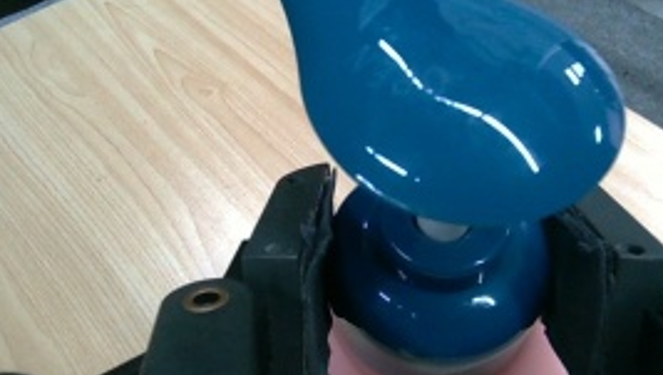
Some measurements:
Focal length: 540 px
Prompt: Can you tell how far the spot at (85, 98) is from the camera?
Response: About 38.9cm.

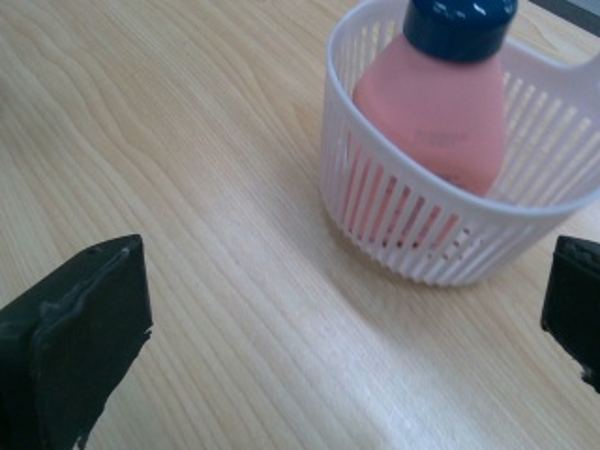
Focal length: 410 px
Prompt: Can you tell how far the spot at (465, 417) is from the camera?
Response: About 18.9cm.

